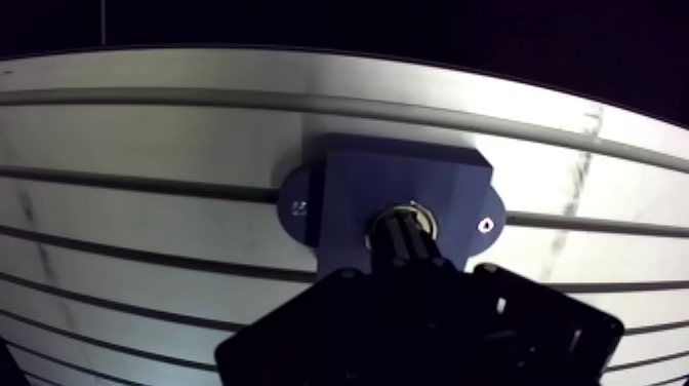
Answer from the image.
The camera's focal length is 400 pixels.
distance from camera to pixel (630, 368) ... 276 mm
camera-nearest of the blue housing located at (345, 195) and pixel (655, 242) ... The blue housing located at (345, 195)
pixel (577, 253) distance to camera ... 213 mm
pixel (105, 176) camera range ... 204 mm
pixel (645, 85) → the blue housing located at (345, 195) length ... 188 mm
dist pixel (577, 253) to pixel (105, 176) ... 294 mm
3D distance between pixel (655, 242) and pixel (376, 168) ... 222 mm
